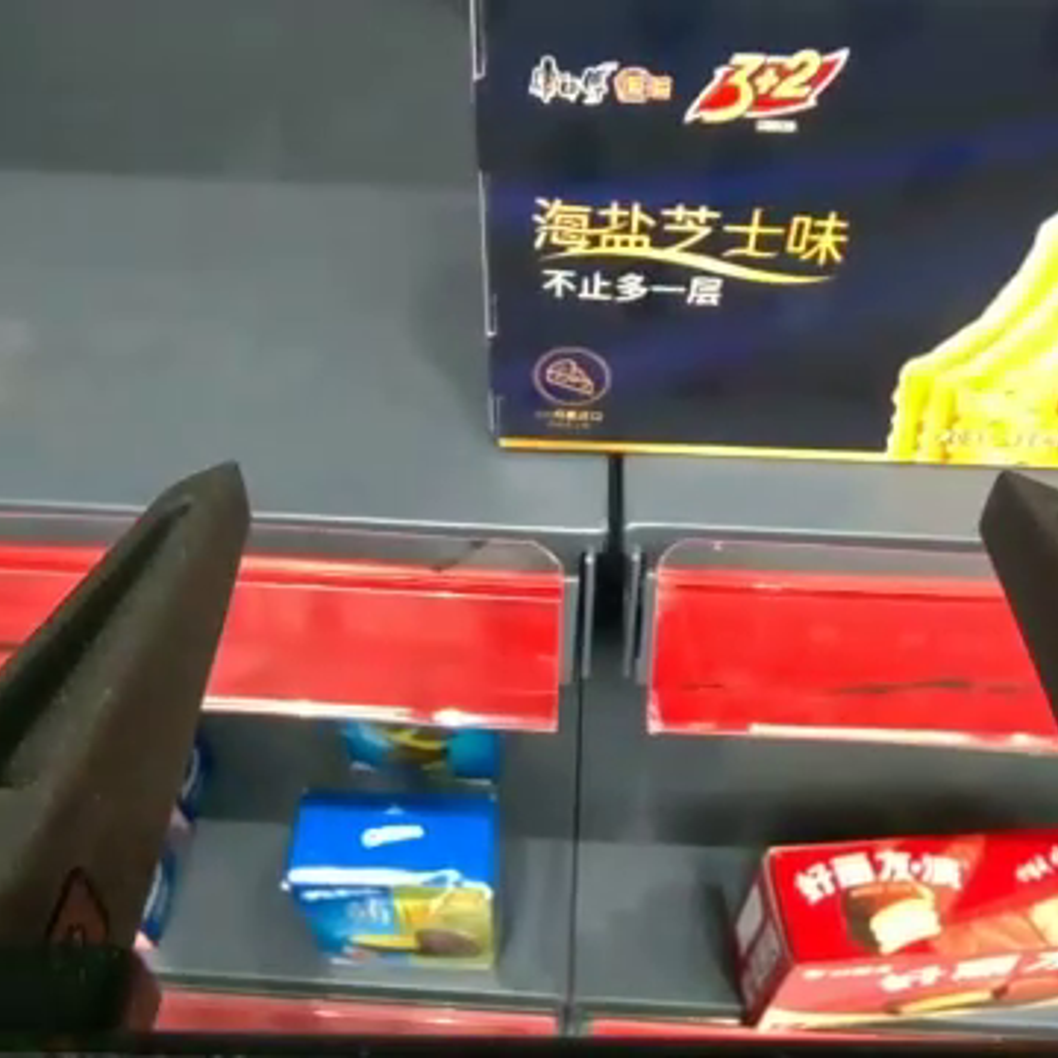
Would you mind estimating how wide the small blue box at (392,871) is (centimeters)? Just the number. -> 9.6
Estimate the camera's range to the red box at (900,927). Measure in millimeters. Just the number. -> 439
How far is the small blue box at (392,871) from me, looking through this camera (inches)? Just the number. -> 17.4
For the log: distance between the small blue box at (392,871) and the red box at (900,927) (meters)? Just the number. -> 0.236
